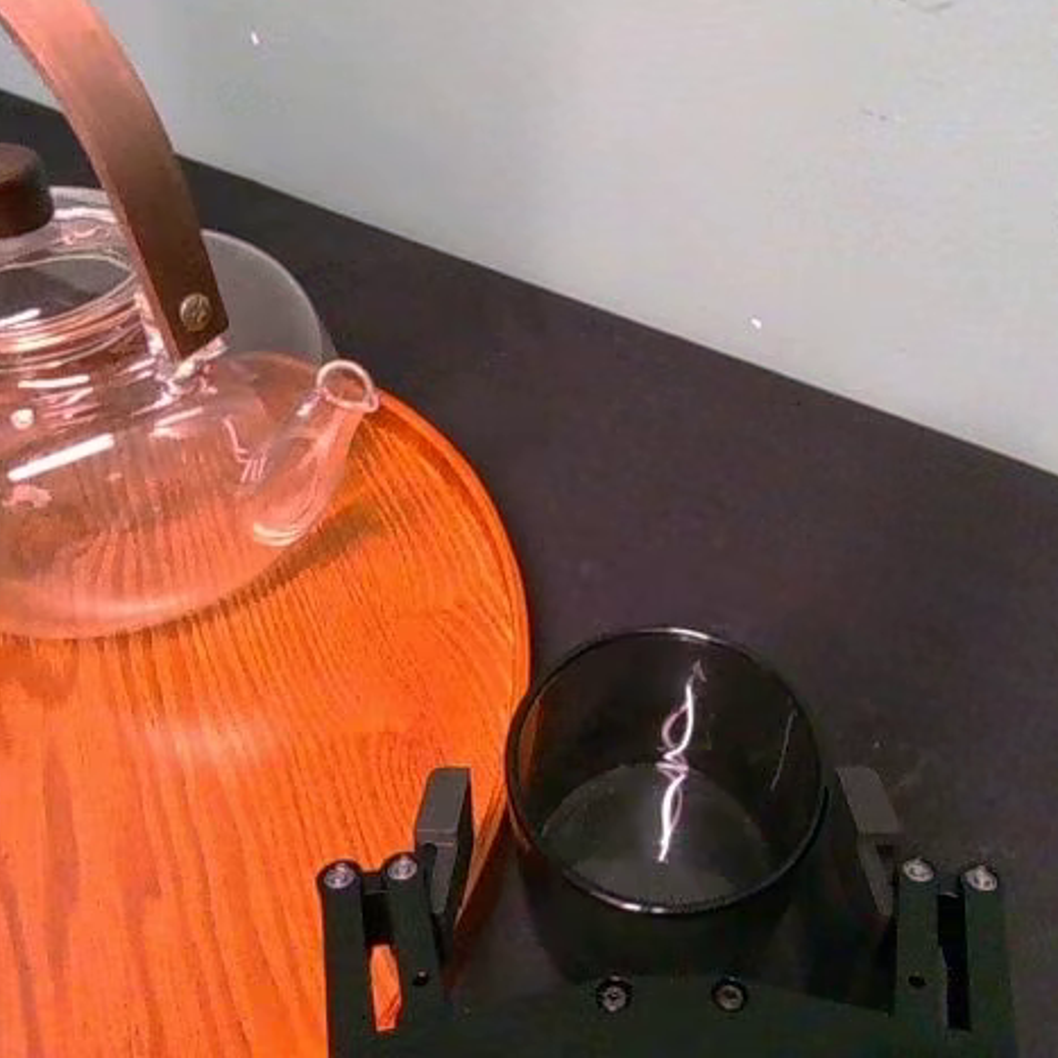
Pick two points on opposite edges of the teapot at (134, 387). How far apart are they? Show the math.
Physical size ≈ 14.7 cm
Opposite edges: (134, 75), (134, 628)
Apparent size = 628 - 75 = 553 px
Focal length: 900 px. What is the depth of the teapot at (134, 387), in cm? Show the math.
Distance from the camera = focal length × physical size / apparent size = 900 × 14.7 / 553 = 23.9 cm
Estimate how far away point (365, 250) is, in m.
0.45
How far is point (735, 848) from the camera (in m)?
0.23
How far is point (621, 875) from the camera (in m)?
0.22
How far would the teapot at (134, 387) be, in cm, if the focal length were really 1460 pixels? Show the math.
Distance from the camera = focal length × physical size / apparent size = 1460 × 14.7 / 553 = 38.8 cm
